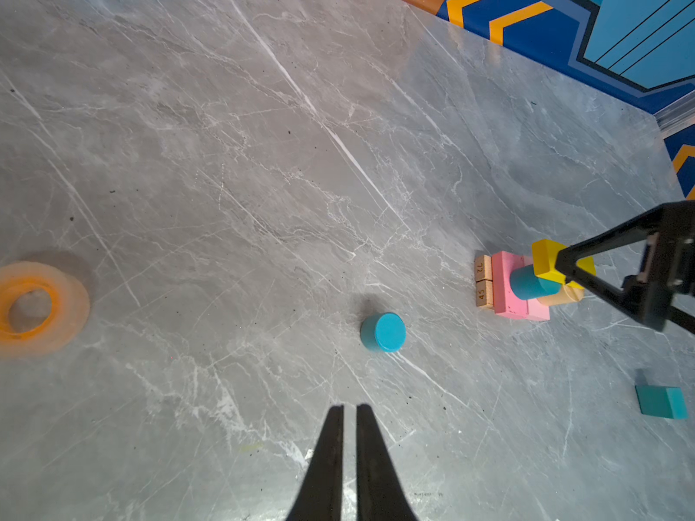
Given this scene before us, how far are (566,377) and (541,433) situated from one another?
2.78 inches

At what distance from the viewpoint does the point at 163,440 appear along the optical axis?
19.3 centimetres

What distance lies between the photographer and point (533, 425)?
29.3 centimetres

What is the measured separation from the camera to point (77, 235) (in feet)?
0.67

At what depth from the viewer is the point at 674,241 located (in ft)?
0.52

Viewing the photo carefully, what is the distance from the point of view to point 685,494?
0.34 metres

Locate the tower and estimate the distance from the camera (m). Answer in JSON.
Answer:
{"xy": [518, 289], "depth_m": 0.280}

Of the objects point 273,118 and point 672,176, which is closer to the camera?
point 273,118

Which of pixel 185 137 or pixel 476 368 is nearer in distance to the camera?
pixel 185 137

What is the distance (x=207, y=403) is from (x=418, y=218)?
0.795ft

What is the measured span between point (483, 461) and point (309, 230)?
0.25m

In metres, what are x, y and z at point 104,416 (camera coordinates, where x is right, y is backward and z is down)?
(-0.152, -0.186, 0.091)

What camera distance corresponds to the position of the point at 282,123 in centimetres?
28.4

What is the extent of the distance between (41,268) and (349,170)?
23.8 cm

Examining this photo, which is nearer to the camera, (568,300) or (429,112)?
(568,300)

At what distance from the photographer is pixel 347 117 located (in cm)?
31.3

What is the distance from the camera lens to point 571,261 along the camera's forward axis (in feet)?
0.73

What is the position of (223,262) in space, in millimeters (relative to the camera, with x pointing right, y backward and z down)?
(-98, -233, 1)
